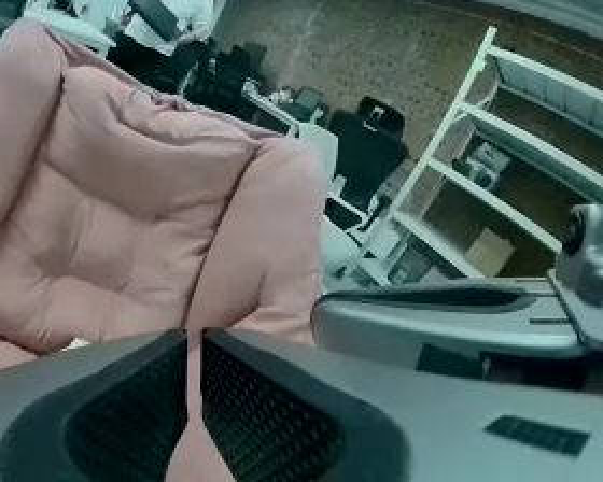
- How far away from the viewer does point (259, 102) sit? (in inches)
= 119.2
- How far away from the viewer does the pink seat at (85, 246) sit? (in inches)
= 17.9
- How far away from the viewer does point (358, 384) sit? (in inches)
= 3.2
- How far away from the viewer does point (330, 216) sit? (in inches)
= 85.5
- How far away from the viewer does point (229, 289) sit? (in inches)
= 20.4
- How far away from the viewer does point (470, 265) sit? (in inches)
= 82.7
